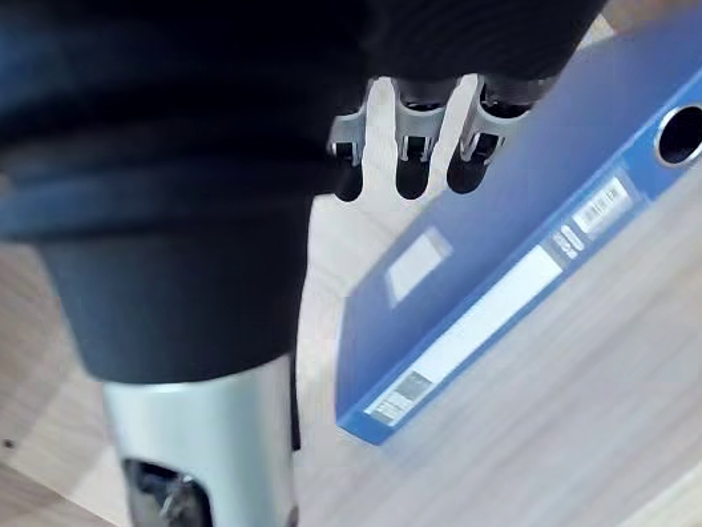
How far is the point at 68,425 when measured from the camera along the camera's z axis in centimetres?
45.4

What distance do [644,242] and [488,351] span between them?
0.332 ft

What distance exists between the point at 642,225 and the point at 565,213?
4.0 cm

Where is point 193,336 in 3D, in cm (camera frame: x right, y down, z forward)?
(-2.2, 1.0, 5.5)

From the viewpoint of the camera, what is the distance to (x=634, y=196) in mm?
221

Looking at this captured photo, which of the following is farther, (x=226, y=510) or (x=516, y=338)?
(x=516, y=338)

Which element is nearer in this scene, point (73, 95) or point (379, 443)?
point (73, 95)

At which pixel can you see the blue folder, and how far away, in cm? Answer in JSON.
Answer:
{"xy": [531, 237], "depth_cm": 23.0}

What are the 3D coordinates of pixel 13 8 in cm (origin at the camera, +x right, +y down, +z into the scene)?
(-3.5, -2.6, 4.2)

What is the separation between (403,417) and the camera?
0.869ft

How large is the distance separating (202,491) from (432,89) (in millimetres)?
111

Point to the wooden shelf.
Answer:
(624, 394)

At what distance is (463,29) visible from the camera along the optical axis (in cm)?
6.5

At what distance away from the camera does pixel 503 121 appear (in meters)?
0.126

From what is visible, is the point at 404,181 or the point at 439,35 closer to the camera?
the point at 439,35

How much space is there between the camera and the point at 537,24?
2.70 inches

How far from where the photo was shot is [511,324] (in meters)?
0.245

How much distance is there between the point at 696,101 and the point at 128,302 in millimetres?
263

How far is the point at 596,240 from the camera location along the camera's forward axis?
0.229 metres
